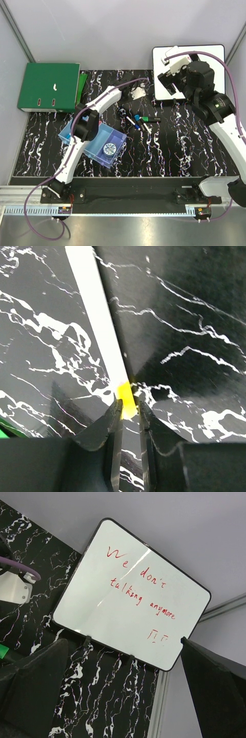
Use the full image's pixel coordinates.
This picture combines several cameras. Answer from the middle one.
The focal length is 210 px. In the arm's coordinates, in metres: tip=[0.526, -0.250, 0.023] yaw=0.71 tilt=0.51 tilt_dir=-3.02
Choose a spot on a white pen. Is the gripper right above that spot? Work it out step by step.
White pen: pixel (97, 326)
Spot straight below the gripper: (135, 397)
Gap right in the image: about -0.027 m
Gap up in the image: about 0.051 m
Image right, in the arm's axes = (cos(yaw), sin(yaw)) = (cos(0.71), sin(0.71)) = (0.758, 0.652)
Image up, in the arm's axes = (-sin(yaw), cos(yaw)) = (-0.652, 0.758)
Move = gap right * image right + gap up * image up = -0.027 * (0.758, 0.652) + 0.051 * (-0.652, 0.758) = (-0.054, 0.021) m
New position = tip + move = (0.526, -0.250) + (-0.054, 0.021) = (0.472, -0.229) m
Length of the move = sqrt((-0.054)^2 + 0.021^2) = 0.058 m
Lined up (within 0.02 m)? 0.058 >= 0.02, so no
